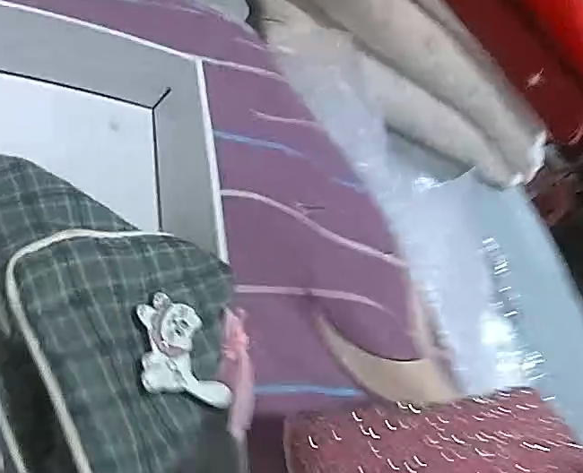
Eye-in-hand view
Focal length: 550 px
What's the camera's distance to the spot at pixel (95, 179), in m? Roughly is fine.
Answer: ~0.21 m
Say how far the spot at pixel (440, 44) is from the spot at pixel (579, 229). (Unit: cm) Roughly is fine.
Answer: ~173 cm
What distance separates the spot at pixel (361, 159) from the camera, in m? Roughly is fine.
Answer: ~0.39 m
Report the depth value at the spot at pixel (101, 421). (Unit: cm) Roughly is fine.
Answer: ~12 cm
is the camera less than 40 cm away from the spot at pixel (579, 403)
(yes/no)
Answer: no
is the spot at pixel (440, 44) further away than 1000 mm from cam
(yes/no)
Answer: no
